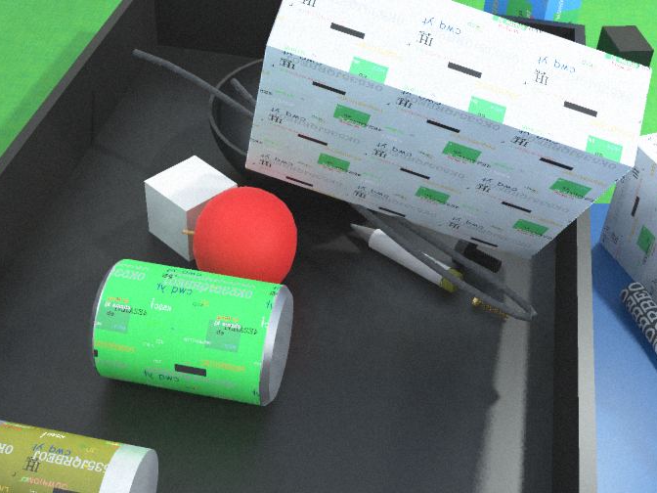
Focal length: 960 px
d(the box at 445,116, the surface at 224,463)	237 mm.
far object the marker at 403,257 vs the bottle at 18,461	The marker.
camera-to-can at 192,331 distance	553 mm.
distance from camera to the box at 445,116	515 mm.
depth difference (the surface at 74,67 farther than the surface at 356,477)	192 mm.
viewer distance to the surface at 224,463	563 mm.
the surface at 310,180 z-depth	638 mm.
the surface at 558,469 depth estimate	547 mm.
